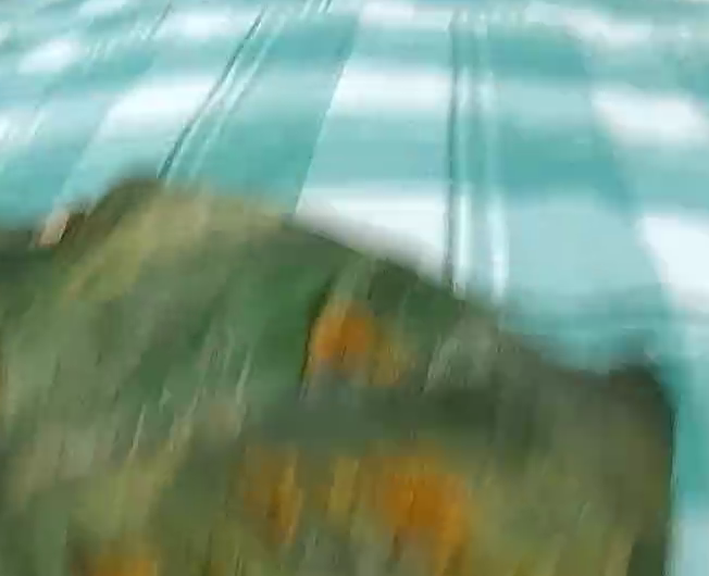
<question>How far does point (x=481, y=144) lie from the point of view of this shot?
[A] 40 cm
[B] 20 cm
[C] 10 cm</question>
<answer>[A] 40 cm</answer>
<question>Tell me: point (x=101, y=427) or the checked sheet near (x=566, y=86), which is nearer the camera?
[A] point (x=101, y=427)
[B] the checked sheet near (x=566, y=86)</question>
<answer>[A] point (x=101, y=427)</answer>
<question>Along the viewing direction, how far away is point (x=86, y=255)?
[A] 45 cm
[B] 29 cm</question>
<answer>[B] 29 cm</answer>
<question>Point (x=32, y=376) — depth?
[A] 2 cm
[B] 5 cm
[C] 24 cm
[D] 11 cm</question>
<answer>[C] 24 cm</answer>
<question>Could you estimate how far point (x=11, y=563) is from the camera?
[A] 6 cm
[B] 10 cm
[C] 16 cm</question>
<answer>[C] 16 cm</answer>
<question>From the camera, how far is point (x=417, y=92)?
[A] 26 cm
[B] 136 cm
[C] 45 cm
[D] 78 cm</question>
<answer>[C] 45 cm</answer>
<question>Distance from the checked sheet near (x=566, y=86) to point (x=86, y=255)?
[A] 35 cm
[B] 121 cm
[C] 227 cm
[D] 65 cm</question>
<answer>[A] 35 cm</answer>
